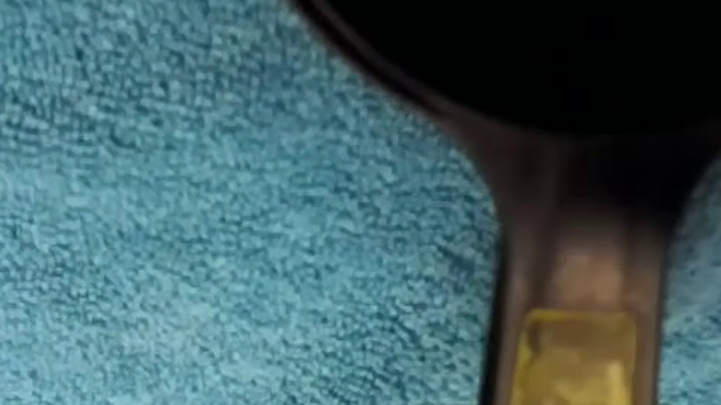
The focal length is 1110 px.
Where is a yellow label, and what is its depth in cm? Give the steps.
Location: (570, 398)
Opposite edges: (510, 387), (633, 395)
Apparent span = √((633 - 510)² + (395 - 387)²) = 123 px
True span ≈ 1.6 cm
Distance = focal length × true span / apparent span = 1110 × 1.6 / 123 = 14.4 cm
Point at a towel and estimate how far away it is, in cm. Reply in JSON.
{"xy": [154, 236], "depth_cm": 19.3}
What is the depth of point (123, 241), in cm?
19.4
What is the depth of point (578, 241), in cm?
14.3
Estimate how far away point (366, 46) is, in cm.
13.4
